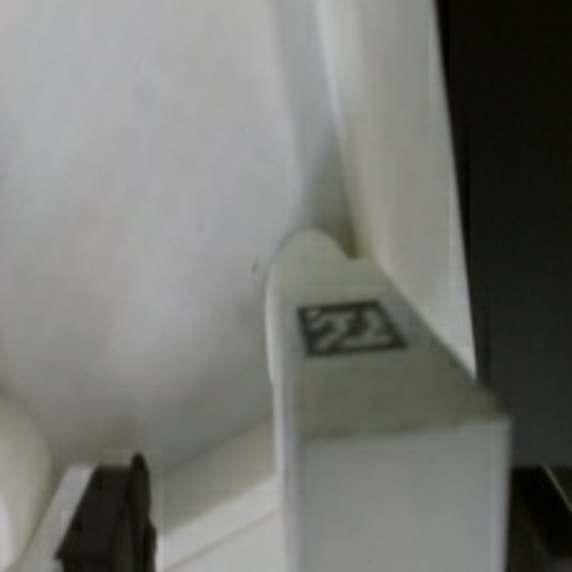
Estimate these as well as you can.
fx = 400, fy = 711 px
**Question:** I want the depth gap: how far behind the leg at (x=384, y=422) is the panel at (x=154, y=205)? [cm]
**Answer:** About 7.8 cm.

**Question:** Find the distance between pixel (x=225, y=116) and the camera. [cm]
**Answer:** About 13.6 cm.

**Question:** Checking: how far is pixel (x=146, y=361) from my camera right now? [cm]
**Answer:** About 14.4 cm.

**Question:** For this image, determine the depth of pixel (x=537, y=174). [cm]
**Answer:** About 15.1 cm.

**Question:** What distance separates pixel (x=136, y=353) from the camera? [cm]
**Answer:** About 14.4 cm.

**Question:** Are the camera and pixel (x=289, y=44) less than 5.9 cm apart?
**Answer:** No.

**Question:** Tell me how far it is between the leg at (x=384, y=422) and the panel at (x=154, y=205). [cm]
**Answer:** About 10.2 cm.

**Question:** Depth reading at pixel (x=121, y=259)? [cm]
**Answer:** About 13.9 cm.

